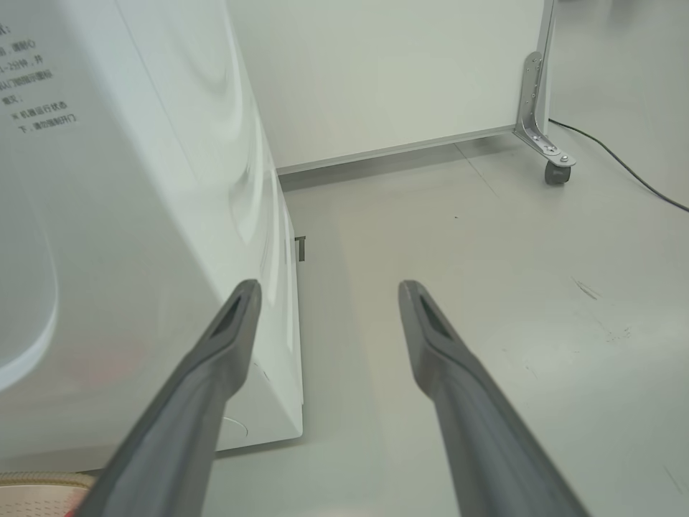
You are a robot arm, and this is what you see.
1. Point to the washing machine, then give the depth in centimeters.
<93, 180>, 18.1 centimeters
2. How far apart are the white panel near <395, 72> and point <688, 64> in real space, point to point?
110.6 centimeters
